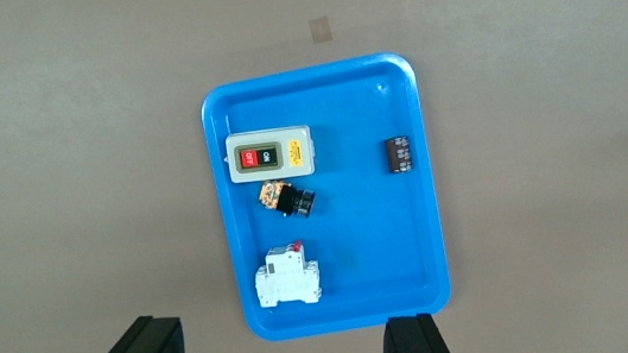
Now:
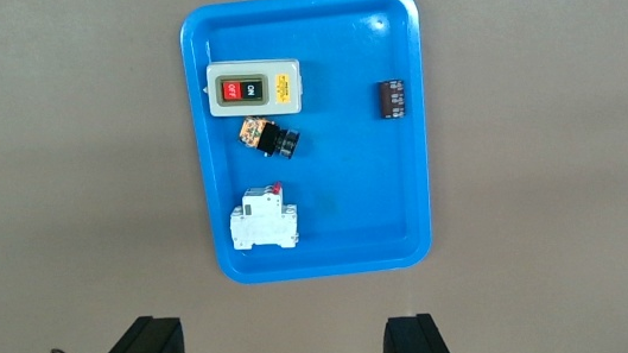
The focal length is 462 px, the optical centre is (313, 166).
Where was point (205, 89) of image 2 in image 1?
[226, 159]
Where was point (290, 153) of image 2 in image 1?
[307, 212]
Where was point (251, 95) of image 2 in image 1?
[266, 161]
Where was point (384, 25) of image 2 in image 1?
[385, 88]
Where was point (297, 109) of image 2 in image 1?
[310, 171]
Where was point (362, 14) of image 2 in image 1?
[364, 80]
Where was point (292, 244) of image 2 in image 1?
[315, 299]
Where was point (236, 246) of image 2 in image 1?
[263, 304]
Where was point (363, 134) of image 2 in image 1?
[376, 189]
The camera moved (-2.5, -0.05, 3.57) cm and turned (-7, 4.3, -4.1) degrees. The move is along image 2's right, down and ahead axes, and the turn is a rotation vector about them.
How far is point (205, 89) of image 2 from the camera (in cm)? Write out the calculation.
In image 1: (226, 159)
Lens distortion: small
Corrected for the turn = (226, 159) rotated by (7, -4.3, 4.1) degrees = (191, 94)
Shift in x = 191 - 205 = -14 px
Pixels from centre = 191 - 313 = -122 px
Depth = (focal length * move right - pixels from centre * move ahead) / shift = (462 * (-2.5) - (-122) * 3.57) / (-14) = (-1155 - (-435.54)) / (-14) = -719.46 / (-14) = 51.4 cm
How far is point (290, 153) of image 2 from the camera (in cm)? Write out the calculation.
In image 1: (307, 212)
Lens distortion: small
Corrected for the turn = (307, 212) rotated by (7, -4.3, 4.1) degrees = (271, 154)
Shift in x = 271 - 290 = -19 px
Pixels from centre = 271 - 313 = -42 px
Depth = (focal length * move right - pixels from centre * move ahead) / shift = (462 * (-2.5) - (-42) * 3.57) / (-19) = (-1155 - (-149.94)) / (-19) = -1005.06 / (-19) = 52.9 cm
